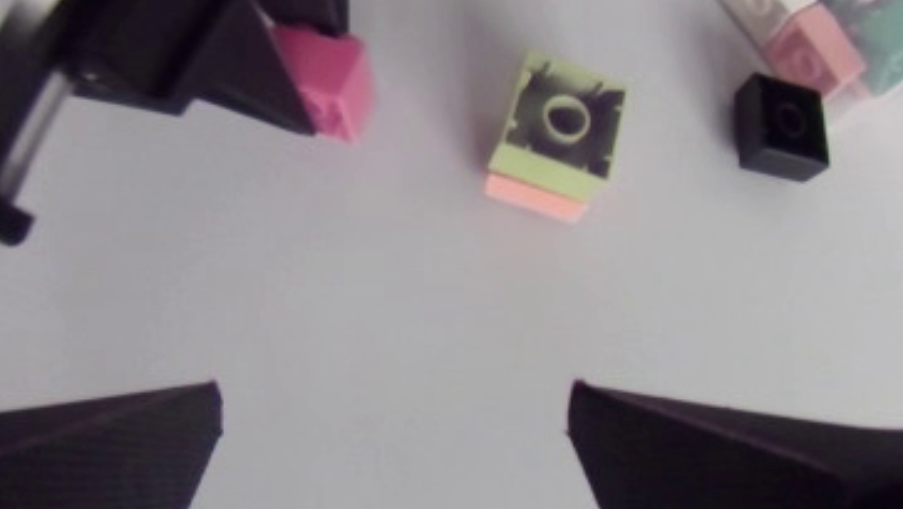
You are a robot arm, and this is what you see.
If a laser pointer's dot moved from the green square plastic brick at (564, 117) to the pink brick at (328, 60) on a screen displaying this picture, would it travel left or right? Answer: Left
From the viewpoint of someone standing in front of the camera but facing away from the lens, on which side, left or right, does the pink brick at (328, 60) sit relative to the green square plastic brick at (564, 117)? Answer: Left
